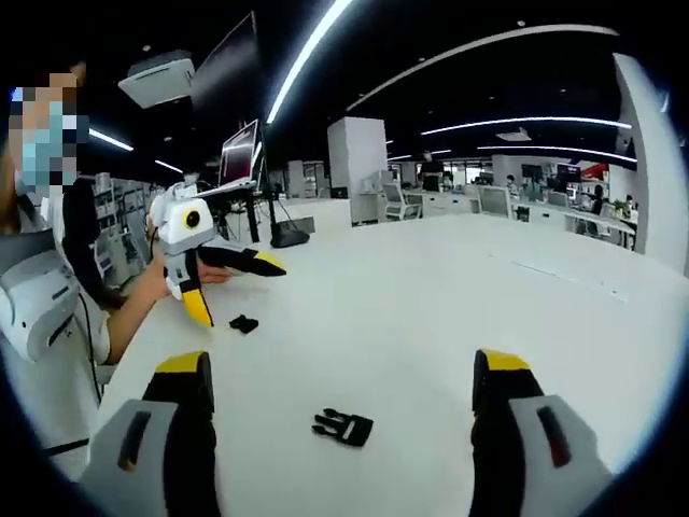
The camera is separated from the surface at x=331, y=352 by 18 cm.
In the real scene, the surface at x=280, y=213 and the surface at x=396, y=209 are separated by 208 cm, point to point.
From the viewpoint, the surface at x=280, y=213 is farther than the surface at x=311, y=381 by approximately 189 cm.
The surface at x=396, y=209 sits 350 cm from the camera.
